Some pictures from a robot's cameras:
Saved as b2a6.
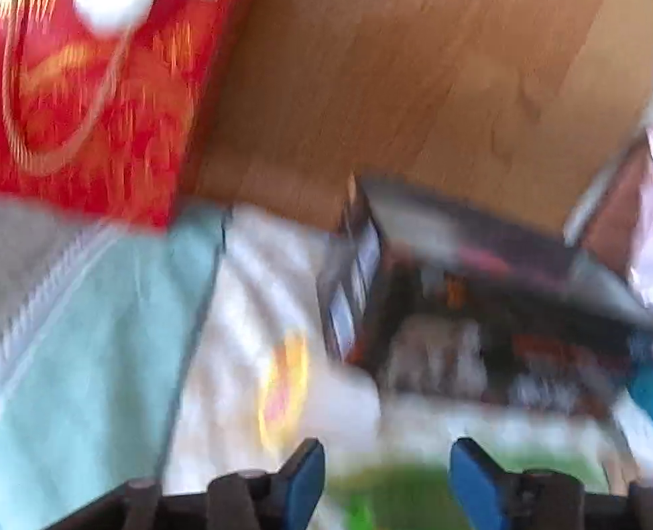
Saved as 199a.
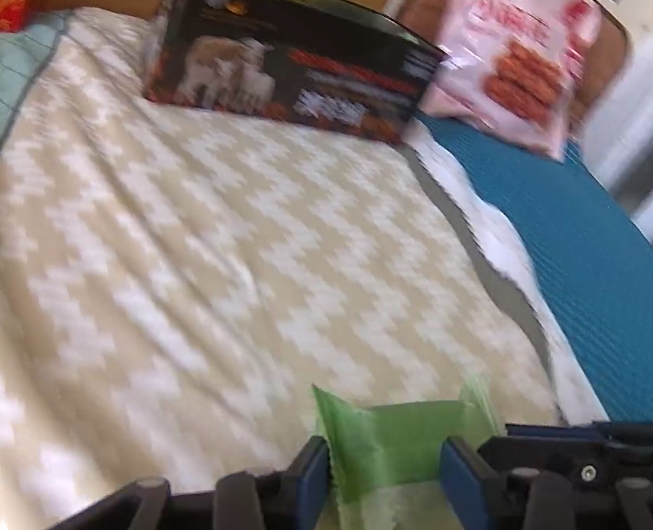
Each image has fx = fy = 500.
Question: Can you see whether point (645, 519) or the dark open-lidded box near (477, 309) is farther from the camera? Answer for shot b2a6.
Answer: the dark open-lidded box near (477, 309)

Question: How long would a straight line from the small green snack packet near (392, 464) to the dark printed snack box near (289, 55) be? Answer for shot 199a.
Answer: about 25.5 centimeters

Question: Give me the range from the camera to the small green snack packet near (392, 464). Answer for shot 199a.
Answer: about 15.1 centimeters

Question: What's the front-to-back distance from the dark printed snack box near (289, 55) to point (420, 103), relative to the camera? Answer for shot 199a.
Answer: about 6.1 centimeters

